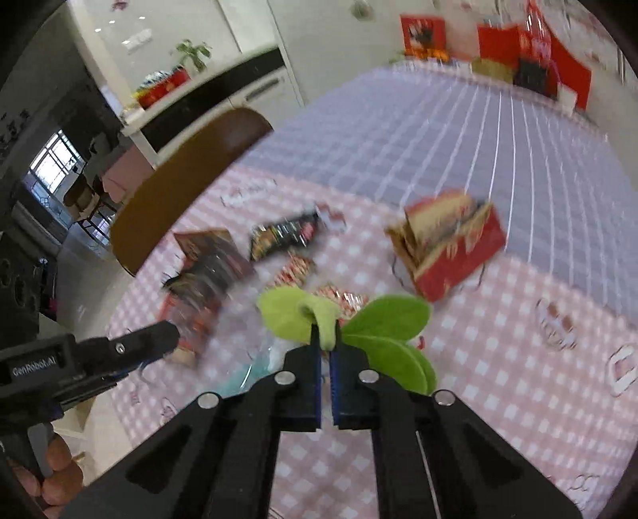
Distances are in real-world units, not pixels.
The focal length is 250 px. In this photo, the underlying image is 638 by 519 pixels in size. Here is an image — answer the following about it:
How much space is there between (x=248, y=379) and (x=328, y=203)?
0.747 feet

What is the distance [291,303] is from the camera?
150mm

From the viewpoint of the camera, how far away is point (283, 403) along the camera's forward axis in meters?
0.07

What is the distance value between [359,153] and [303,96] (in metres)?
1.28

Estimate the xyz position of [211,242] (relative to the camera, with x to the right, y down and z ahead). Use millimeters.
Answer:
(-135, -30, 281)

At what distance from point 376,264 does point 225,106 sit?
1.16 m

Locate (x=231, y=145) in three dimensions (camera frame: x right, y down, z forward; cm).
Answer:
(-20.2, -27.3, 47.7)

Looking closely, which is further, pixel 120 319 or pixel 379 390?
pixel 120 319

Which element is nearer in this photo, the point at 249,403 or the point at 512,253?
the point at 249,403

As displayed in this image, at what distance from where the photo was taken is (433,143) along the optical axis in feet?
1.09

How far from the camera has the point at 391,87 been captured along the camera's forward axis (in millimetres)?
487

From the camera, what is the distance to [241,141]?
488 millimetres

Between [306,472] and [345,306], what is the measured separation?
0.534ft

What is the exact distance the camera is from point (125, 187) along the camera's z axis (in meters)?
1.92

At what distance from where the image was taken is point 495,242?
203 mm

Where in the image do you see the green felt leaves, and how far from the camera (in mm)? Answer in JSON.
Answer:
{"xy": [383, 319], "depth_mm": 132}

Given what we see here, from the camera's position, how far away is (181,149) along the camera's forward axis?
16.55 inches
